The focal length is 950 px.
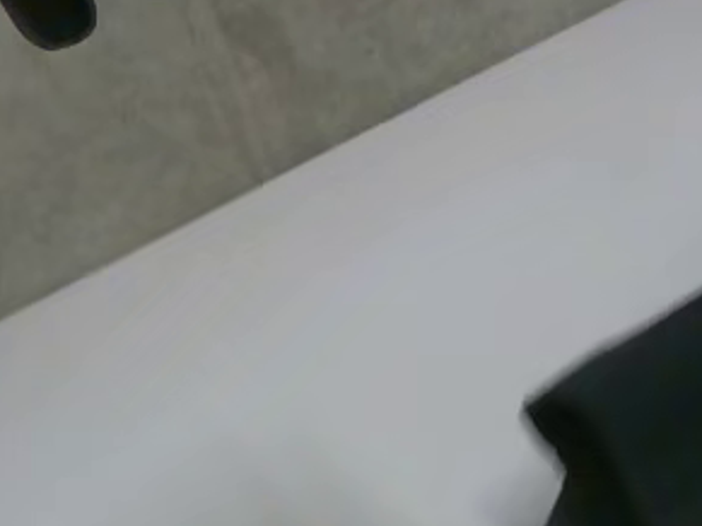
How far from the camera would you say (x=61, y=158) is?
0.654m

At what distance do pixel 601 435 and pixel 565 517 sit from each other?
2.9cm

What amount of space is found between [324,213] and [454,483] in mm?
299

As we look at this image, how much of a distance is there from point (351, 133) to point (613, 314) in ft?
1.247

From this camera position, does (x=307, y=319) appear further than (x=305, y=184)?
No

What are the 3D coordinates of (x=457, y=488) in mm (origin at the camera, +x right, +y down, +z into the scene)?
(39, 82, 345)

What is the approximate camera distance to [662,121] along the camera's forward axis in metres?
0.549

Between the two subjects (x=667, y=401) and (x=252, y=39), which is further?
(x=252, y=39)

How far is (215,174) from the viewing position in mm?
704

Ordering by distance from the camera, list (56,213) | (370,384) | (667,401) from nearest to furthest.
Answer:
(667,401), (370,384), (56,213)

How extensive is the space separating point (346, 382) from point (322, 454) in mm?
48

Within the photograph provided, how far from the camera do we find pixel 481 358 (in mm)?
409

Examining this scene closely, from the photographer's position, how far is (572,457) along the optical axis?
1.010 feet

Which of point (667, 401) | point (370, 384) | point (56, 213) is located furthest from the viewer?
point (56, 213)

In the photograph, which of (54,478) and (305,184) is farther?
(305,184)

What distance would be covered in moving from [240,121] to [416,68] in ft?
0.493

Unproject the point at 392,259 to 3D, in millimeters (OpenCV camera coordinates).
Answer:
(23, -2, 523)

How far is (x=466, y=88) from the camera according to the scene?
2.447 feet

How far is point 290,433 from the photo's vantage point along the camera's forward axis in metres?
0.415

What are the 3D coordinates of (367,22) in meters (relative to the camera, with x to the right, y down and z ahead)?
(0.014, -0.183, 0.720)

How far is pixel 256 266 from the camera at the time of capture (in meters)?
0.583

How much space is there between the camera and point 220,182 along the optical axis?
0.706 m

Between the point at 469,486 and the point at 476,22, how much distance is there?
503mm
